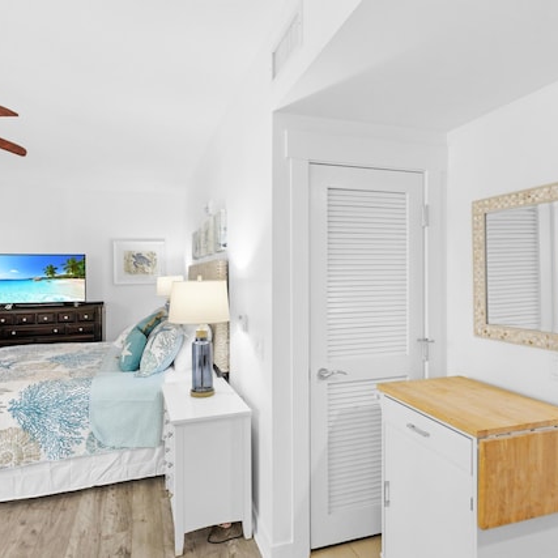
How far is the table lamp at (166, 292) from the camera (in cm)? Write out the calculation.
Edges: (182, 276), (164, 308)
Actual size ≈ 42.4 cm
Size in pixels = √((182 - 164)² + (308 - 276)²) = 37 px
Focal length ≈ 400 px
Distance = focal length × actual size / size in pixels = 400 × 42.4 / 37 = 458.4 cm
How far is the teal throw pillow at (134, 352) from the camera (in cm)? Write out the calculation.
Edges: (136, 326), (122, 371)
Actual size ≈ 35.6 cm
Size in pixels = √((136 - 122)² + (371 - 326)²) = 47 px
Distance = focal length × actual size / size in pixels = 400 × 35.6 / 47 = 303.0 cm
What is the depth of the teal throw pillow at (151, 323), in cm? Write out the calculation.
Edges: (165, 307), (141, 332)
Actual size ≈ 28.9 cm
Size in pixels = √((165 - 141)² + (332 - 307)²) = 35 px
Distance = focal length × actual size / size in pixels = 400 × 28.9 / 35 = 330.3 cm
